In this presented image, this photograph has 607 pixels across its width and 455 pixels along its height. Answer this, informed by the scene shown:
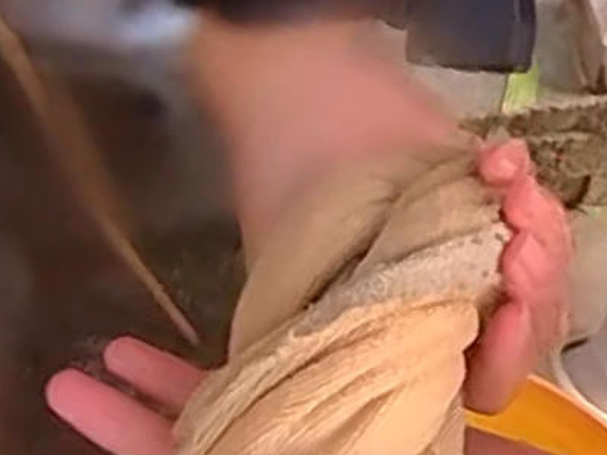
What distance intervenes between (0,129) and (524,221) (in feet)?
2.051

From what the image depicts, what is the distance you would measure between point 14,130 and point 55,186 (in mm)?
70

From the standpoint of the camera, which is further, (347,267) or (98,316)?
(98,316)

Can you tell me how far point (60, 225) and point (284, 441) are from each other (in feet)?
2.275

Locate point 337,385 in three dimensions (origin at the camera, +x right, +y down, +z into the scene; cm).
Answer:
(0.8, 3.4, 23.5)

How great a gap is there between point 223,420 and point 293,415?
0.064 feet

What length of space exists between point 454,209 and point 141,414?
0.330ft

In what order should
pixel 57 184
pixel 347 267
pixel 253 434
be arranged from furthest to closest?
1. pixel 57 184
2. pixel 347 267
3. pixel 253 434

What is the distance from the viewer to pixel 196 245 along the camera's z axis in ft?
3.152

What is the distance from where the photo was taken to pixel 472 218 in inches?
10.34

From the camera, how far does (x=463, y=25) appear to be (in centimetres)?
29.6

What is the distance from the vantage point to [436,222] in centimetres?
25.8

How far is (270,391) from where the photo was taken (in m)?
0.241

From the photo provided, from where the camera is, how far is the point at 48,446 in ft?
2.645

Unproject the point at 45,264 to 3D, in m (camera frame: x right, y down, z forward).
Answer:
(-0.214, 0.031, 0.892)

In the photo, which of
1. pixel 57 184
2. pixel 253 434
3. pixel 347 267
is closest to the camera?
pixel 253 434

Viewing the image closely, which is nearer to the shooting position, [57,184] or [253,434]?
[253,434]

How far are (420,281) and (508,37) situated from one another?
8.9 cm

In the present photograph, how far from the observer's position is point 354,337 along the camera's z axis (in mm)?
236

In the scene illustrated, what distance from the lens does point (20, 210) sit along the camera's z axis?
866 millimetres

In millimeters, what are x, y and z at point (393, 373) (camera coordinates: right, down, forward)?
(20, 32, 236)

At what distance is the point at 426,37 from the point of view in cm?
29.6
